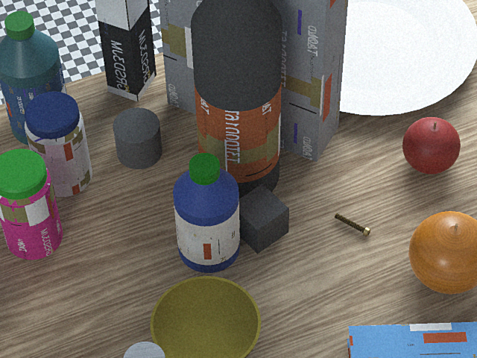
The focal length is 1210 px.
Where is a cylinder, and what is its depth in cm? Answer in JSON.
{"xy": [138, 138], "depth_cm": 131.0}
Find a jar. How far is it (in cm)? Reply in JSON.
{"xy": [59, 141], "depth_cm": 124.4}
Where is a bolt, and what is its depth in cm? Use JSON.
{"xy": [353, 224], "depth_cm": 128.5}
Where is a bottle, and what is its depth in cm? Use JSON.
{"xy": [27, 68], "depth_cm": 127.2}
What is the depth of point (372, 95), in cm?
139.5
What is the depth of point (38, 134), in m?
1.238
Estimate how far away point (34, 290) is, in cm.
124.8
